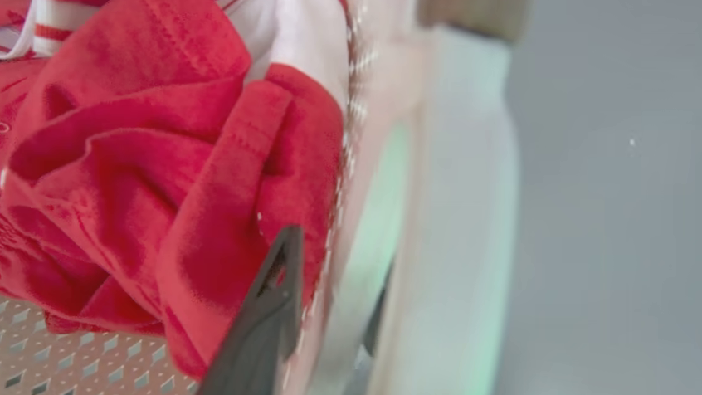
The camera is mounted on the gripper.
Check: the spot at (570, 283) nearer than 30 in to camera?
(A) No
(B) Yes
(B) Yes

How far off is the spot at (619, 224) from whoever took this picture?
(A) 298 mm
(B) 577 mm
(A) 298 mm

